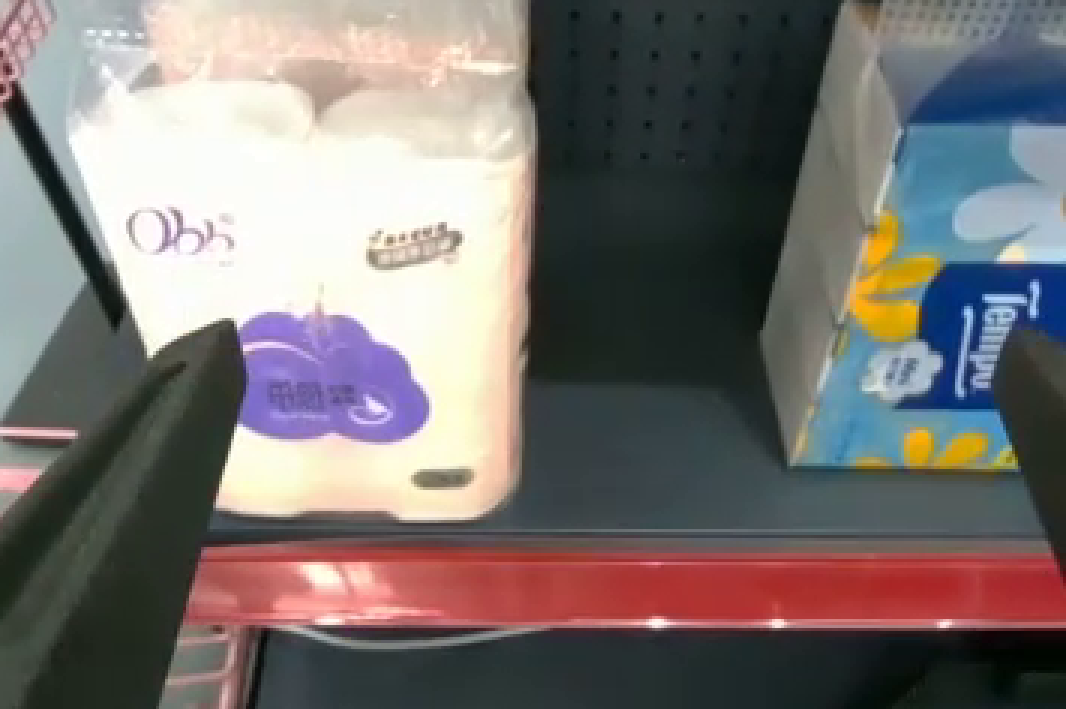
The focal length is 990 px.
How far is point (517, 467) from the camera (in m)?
0.47
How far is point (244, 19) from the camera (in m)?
0.34
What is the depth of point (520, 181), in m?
0.34
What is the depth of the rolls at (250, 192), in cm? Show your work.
Actual span ~ 15.6 cm
Opposite edges: (86, 187), (533, 203)
Span in pixels = sqrt((533 - 86)**2 + (203 - 187)**2) = 447 px
Distance from the camera = focal length * actual span / span in pixels = 990 * 15.6 / 447 = 34.6 cm
